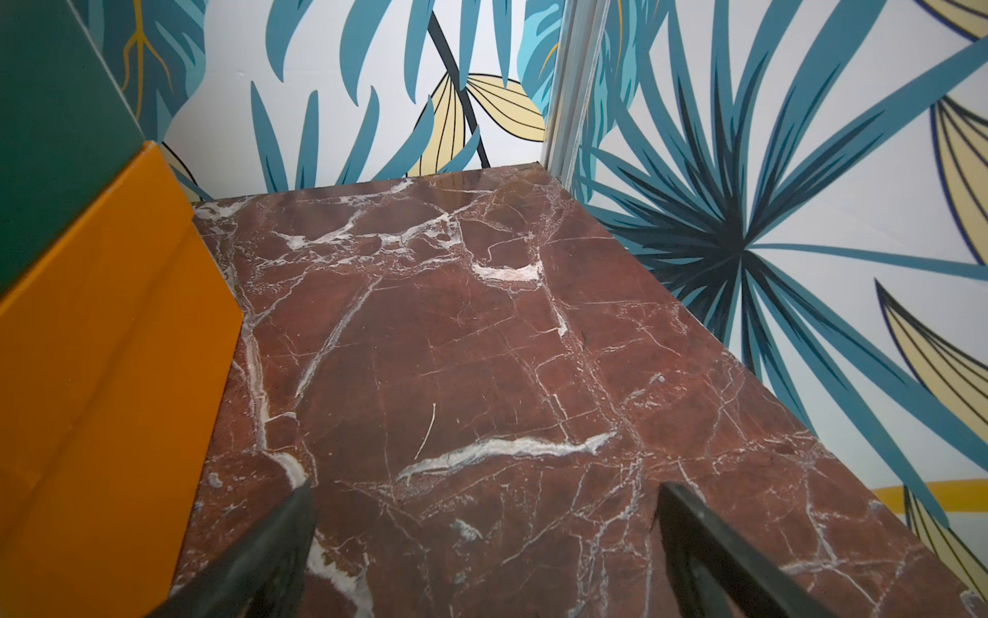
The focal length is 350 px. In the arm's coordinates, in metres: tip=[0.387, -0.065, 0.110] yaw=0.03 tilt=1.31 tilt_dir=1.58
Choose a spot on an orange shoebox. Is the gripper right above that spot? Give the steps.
Orange shoebox: pixel (107, 375)
Where the gripper would land: (475, 590)
Error right in the picture ≈ -0.149 m
Error up in the picture ≈ 0.045 m
Picture right, in the arm's axes = (cos(yaw), sin(yaw)) = (cos(0.03), sin(0.03)) = (1.000, 0.030)
Picture up, in the arm's axes = (-sin(yaw), cos(yaw)) = (-0.030, 1.000)
Move = error right · picture right + error up · picture up = -0.149 · (1.000, 0.030) + 0.045 · (-0.030, 1.000) = (-0.150, 0.041) m
New position = tip + move = (0.387, -0.065) + (-0.150, 0.041) = (0.237, -0.024) m
Distance to move = √((-0.150)² + 0.041²) = 0.156 m
Lined up (within 0.02 m)? 0.156 ≥ 0.02, so no
